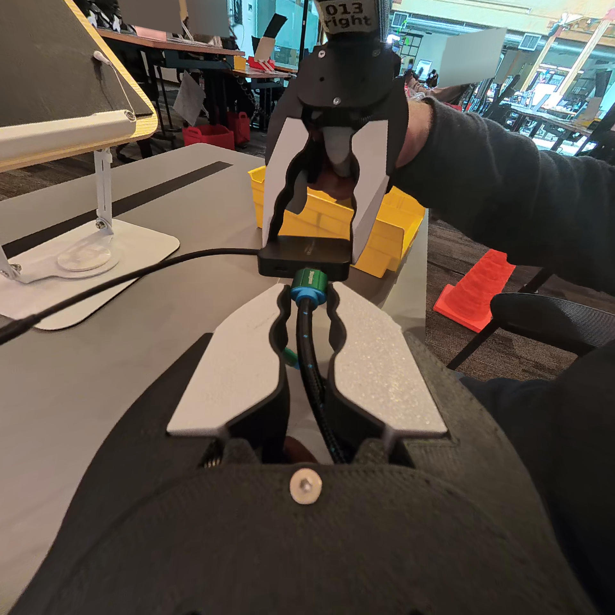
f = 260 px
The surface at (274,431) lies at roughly 7.6cm from the camera.
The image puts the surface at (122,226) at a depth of 44.9cm.
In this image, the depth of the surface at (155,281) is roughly 37.1cm.
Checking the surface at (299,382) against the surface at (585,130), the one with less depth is the surface at (299,382).
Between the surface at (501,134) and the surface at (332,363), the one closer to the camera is the surface at (332,363).
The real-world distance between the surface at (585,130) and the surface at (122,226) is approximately 464.9cm.
